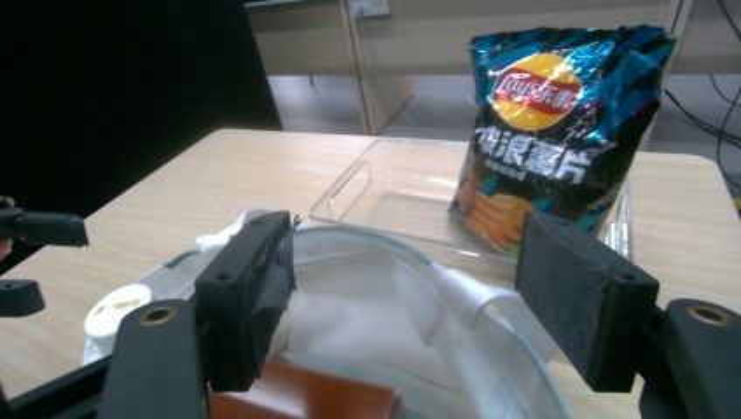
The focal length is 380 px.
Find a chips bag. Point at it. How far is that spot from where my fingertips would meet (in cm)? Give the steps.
Where the fingertips would meet: pixel (400, 232), depth ~ 11.2 cm
Chips bag: pixel (551, 131), depth ~ 27.9 cm
Forward = object depth - fingertip depth = 27.9 - 11.2 = 16.7 cm
Right of the fingertips ~ 12.4 cm
Down from the fingertips ~ -6.4 cm
Total distance = sqrt(forward**2 + right**2 + down**2) = sqrt(16.7**2 + 12.4**2 + (-6.4)**2) = 21.8 cm
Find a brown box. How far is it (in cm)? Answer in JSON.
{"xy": [306, 397], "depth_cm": 21.8}
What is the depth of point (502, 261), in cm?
37.3
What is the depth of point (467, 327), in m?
0.185
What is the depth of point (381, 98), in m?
1.906
